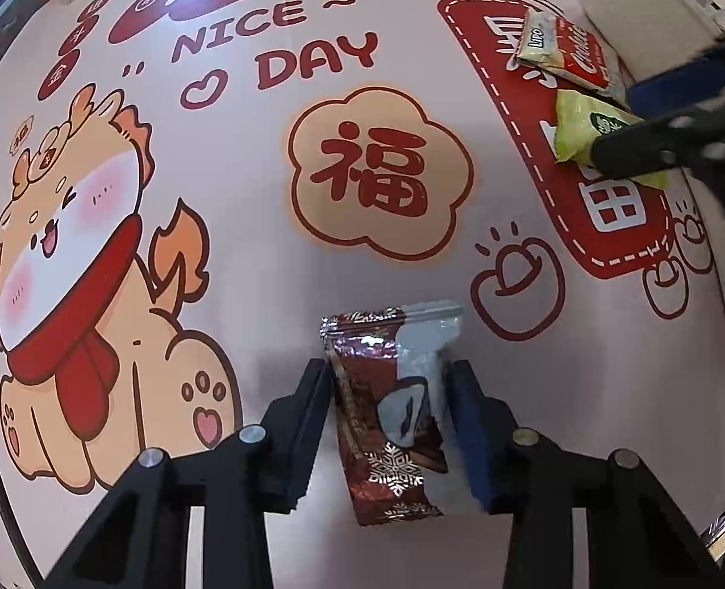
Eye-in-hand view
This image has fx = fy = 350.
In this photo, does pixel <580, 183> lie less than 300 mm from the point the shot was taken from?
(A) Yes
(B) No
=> A
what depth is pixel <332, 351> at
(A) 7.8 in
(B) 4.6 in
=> B
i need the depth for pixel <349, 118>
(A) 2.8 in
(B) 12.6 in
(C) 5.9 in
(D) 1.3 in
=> C
